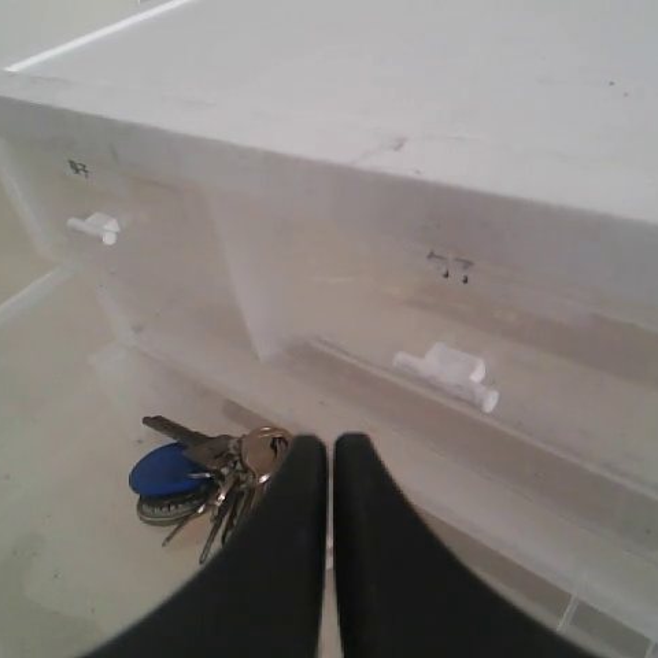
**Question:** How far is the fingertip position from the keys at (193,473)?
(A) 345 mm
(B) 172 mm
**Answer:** (B)

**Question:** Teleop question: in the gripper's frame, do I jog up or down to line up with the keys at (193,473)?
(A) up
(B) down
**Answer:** (B)

